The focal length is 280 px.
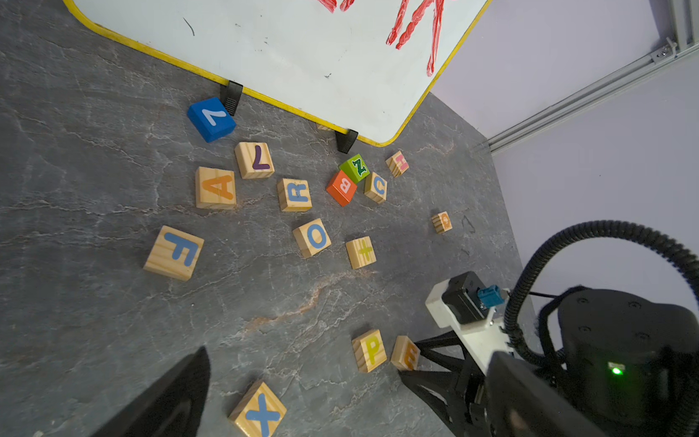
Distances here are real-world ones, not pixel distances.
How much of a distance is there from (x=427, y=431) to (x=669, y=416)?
22.9 centimetres

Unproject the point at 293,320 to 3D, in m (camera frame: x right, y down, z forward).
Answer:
(-0.053, 0.090, 0.269)

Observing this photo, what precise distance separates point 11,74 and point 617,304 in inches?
17.09

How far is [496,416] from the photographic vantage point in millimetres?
91

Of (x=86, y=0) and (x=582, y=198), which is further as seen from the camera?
(x=582, y=198)

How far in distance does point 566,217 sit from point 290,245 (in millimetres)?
736

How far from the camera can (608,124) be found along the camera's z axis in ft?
2.270

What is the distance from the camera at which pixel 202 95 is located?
271 millimetres

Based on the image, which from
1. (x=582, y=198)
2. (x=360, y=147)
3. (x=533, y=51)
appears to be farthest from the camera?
(x=582, y=198)

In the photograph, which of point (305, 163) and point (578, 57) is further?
point (578, 57)

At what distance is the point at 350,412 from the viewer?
0.282 meters

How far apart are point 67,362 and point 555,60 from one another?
0.882 meters

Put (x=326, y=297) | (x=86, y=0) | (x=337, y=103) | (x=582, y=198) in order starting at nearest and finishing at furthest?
(x=86, y=0) < (x=326, y=297) < (x=337, y=103) < (x=582, y=198)

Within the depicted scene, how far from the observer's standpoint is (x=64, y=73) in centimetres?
20.1

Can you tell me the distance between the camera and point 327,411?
26.7cm

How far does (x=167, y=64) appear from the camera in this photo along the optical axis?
0.839 feet

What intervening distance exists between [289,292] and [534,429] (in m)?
0.227

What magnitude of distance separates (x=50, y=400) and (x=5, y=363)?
3.0 cm

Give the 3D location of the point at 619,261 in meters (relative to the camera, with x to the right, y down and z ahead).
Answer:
(0.590, 0.087, 0.647)

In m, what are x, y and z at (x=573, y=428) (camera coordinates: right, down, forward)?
(0.048, 0.043, 0.065)

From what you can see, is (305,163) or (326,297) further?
(305,163)

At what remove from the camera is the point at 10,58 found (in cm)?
18.2

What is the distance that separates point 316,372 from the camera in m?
0.270
